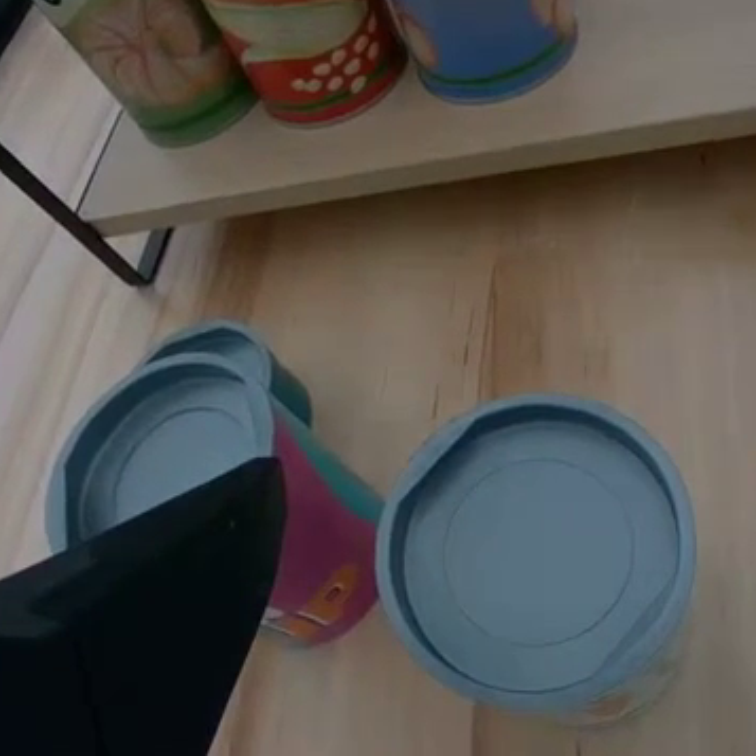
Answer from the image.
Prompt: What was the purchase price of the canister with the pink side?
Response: The photo cannot show its price.

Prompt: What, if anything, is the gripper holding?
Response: It does not appear to be holding anything.

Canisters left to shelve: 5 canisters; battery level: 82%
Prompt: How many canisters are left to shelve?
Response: 5 canisters

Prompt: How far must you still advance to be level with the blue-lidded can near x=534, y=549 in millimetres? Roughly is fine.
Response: Roughly 25 mm.

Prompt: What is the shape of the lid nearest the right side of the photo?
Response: The lid is round.

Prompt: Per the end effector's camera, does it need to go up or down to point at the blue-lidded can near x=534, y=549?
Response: Down in the wrist-cam view.

